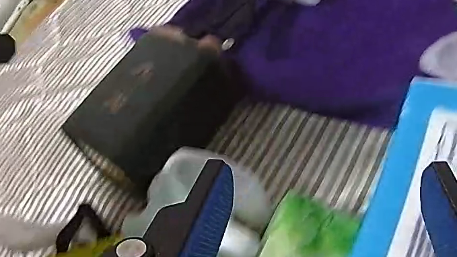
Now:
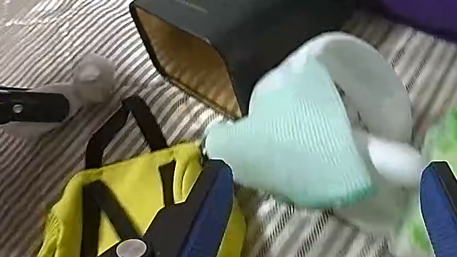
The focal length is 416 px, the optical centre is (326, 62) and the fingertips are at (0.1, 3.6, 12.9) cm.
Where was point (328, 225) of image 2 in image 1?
out of view
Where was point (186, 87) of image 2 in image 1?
[116, 182]
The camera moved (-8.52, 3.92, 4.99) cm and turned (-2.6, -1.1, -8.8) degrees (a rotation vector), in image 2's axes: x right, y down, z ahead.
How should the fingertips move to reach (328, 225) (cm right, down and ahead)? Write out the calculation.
In image 1: out of view, so can't triangulate
Depth by eye ≈ 18.6 cm
Right of the camera ≈ 0.1 cm
Down from the camera ≈ 7.7 cm
Offset = (right, down, depth) - fingertips = (0.1, 7.7, 18.6) - (0.1, 3.6, 12.9) = (0.0, 4.1, 5.7) cm
Between the fingers? no
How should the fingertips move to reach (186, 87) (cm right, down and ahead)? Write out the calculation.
In image 1: (116, 182)
Lens distortion: too large to triangulate
Depth by eye ≈ 24.1 cm
Right of the camera ≈ -8.5 cm
Down from the camera ≈ 1.5 cm
Offset = (right, down, depth) - fingertips = (-8.5, 1.5, 24.1) - (0.1, 3.6, 12.9) = (-8.6, -2.1, 11.2) cm
Between the fingers? no
